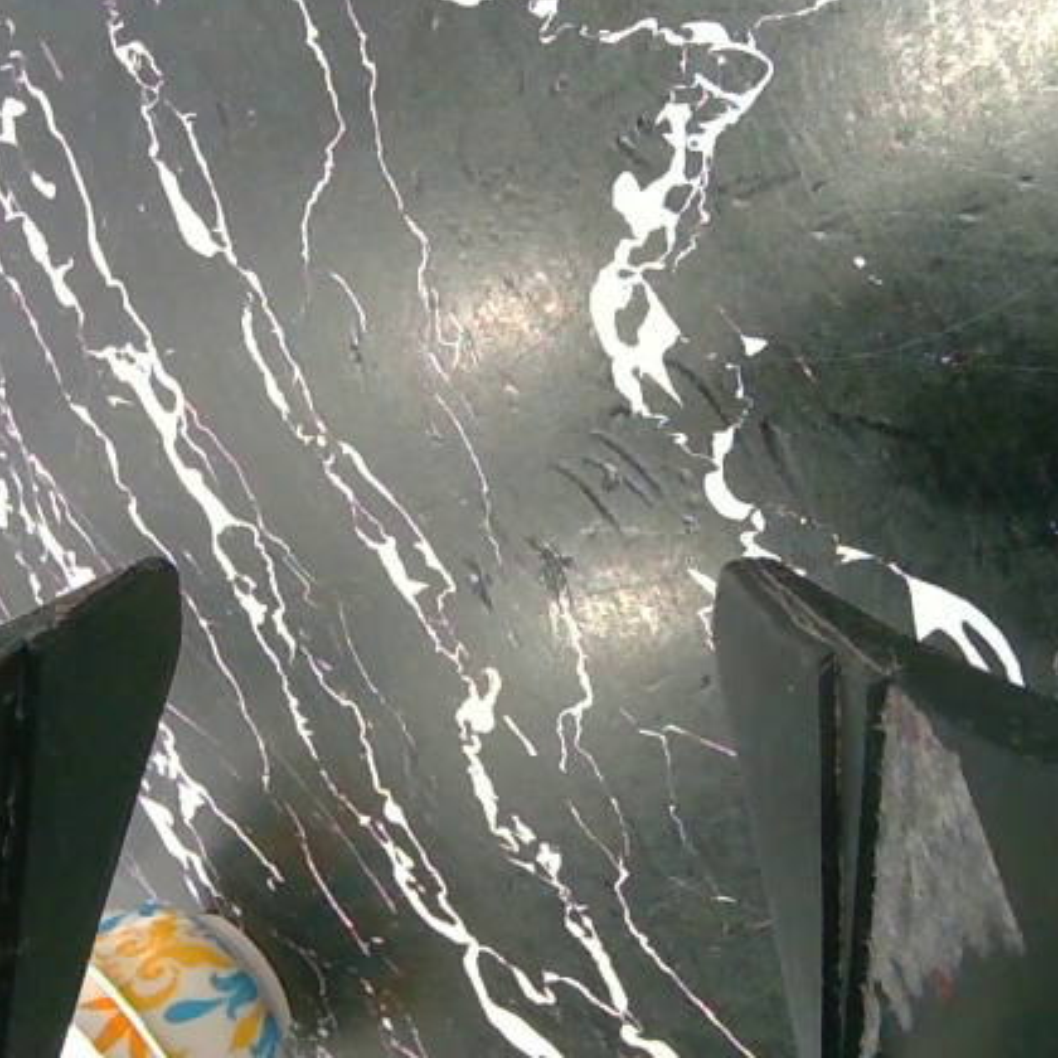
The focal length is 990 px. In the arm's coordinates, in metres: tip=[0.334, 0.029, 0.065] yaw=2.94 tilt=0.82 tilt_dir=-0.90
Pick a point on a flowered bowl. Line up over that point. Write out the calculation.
Flowered bowl: at (177, 983)
Going straight down, the gripper lands at: (626, 471)
Error right in the image: about -0.130 m
Error up in the image: about -0.200 m
Image right, in the arm's axes = (cos(yaw), sin(yaw)) = (cos(2.94), sin(2.94)) = (-0.980, 0.200)
Image up, in the arm's axes = (-sin(yaw), cos(yaw)) = (-0.200, -0.980)
Move = error right * image right + error up * image up = -0.130 * (-0.980, 0.200) + (-0.200) * (-0.200, -0.980) = (0.167, 0.170) m
Target = tip + move = (0.334, 0.029) + (0.167, 0.170) = (0.501, 0.199) m
Distance to move = sqrt(0.167^2 + 0.170^2) = 0.238 m
Lined up to begin with (within 0.02 m)? 0.238 >= 0.02, so no
